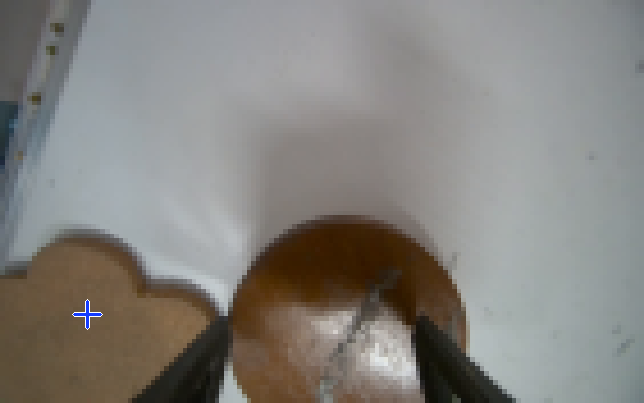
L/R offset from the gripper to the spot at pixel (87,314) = left by 11.0 cm
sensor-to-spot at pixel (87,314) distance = 10.8 cm
